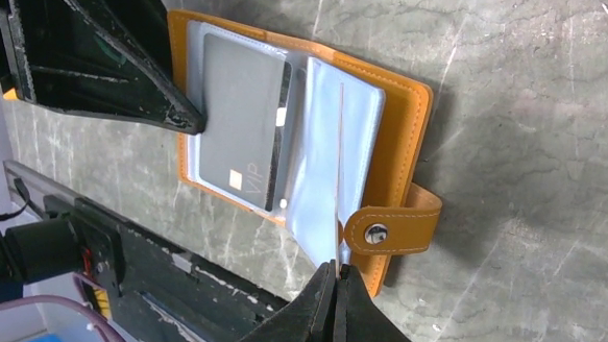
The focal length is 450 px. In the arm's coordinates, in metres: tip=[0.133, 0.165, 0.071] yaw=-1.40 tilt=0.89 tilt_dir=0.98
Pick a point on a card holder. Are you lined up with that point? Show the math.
Card holder: pixel (389, 226)
Where the gripper would land, going straight down: (400, 243)
Gap right in the picture ≈ -0.002 m
Gap up in the picture ≈ 0.006 m
Picture right, in the arm's axes = (cos(yaw), sin(yaw)) = (cos(-1.40), sin(-1.40)) = (0.170, -0.985)
Picture up, in the arm's axes = (-sin(yaw), cos(yaw)) = (0.985, 0.170)
Move = gap right × picture right + gap up × picture up = -0.002 × (0.170, -0.985) + 0.006 × (0.985, 0.170) = (0.006, 0.003) m
New position = tip + move = (0.133, 0.165) + (0.006, 0.003) = (0.139, 0.168) m
Distance to move = √(0.006² + 0.003²) = 0.007 m
Lined up (within 0.02 m)? 0.007 < 0.02, so yes
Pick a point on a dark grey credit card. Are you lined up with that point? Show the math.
Dark grey credit card: pixel (248, 74)
Where the gripper would land, going straight down: (400, 243)
Gap right in the picture ≈ -0.103 m
Gap up in the picture ≈ 0.061 m
Picture right, in the arm's axes = (cos(yaw), sin(yaw)) = (cos(-1.40), sin(-1.40)) = (0.170, -0.985)
Picture up, in the arm's axes = (-sin(yaw), cos(yaw)) = (0.985, 0.170)
Move = gap right × picture right + gap up × picture up = -0.103 × (0.170, -0.985) + 0.061 × (0.985, 0.170) = (0.043, 0.112) m
New position = tip + move = (0.133, 0.165) + (0.043, 0.112) = (0.176, 0.277) m
Distance to move = √(0.043² + 0.112²) = 0.120 m
Lined up (within 0.02 m)? 0.120 ≥ 0.02, so no
